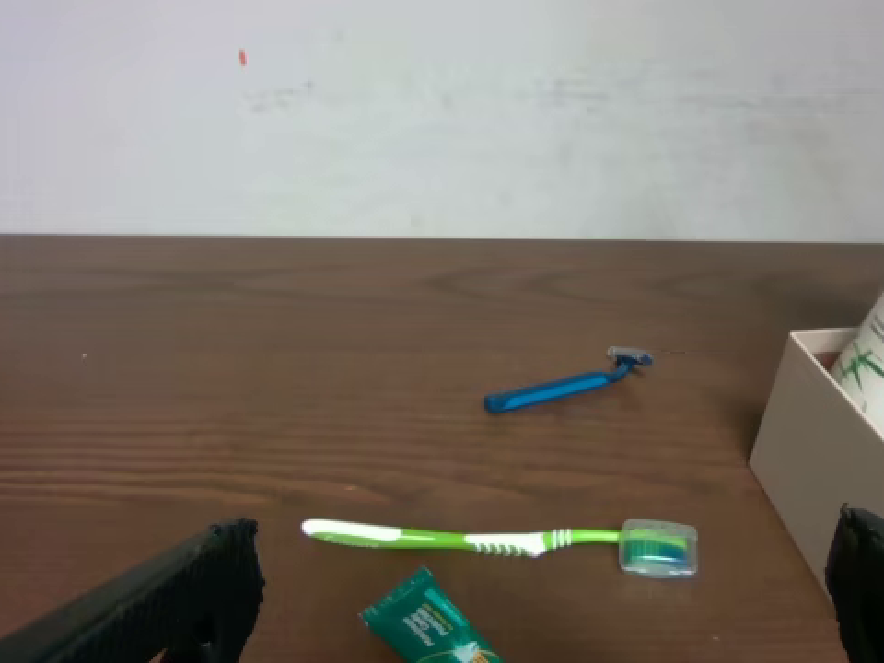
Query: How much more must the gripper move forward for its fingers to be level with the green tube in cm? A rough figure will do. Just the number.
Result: 10
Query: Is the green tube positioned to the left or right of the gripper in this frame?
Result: left
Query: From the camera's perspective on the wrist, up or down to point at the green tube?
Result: down
